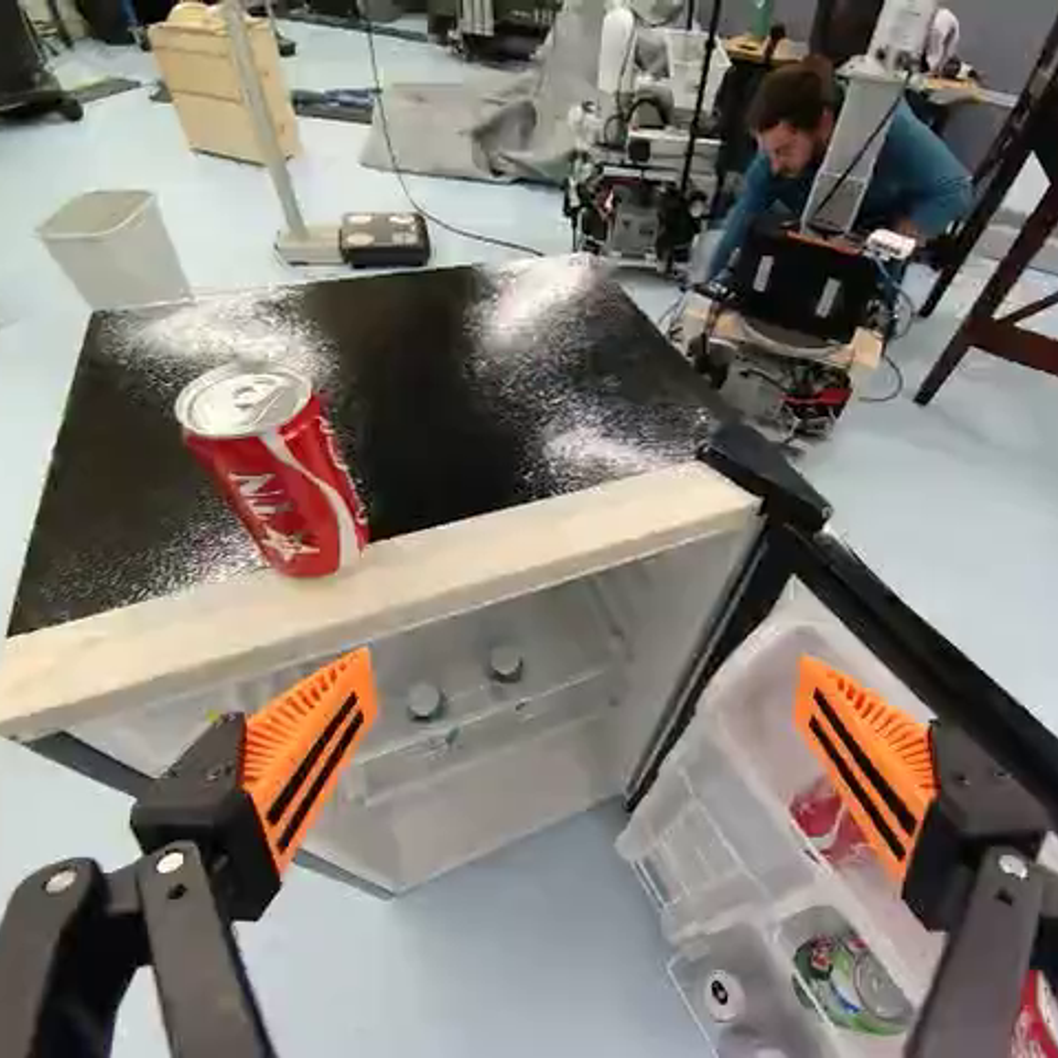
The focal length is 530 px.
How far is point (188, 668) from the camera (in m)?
0.271
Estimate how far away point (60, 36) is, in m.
4.355
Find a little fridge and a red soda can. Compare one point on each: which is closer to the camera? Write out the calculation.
Little fridge: at (395, 558), depth ≈ 31.7 cm
Red soda can: at (278, 474), depth ≈ 25.5 cm
Comparison: 25.5 < 31.7
Answer: red soda can
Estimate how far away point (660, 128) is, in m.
1.963
